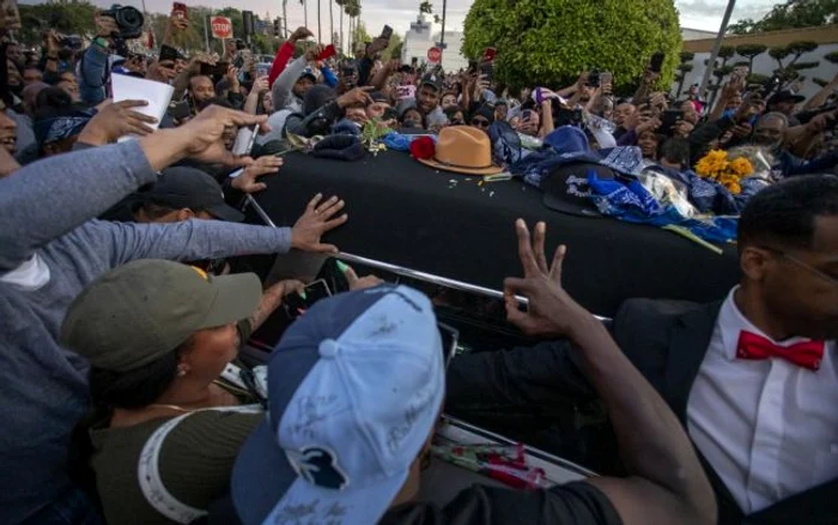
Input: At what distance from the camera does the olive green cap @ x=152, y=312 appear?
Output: It's roughly 77.2cm from the lens.
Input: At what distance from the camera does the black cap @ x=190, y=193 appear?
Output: It's roughly 130.5cm from the lens.
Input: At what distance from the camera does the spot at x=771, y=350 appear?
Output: It's roughly 89.4cm from the lens.
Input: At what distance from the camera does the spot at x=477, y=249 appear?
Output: It's roughly 116.4cm from the lens.
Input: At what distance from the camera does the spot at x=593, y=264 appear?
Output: It's roughly 108.1cm from the lens.
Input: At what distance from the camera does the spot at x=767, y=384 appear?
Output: It's roughly 90.7cm from the lens.
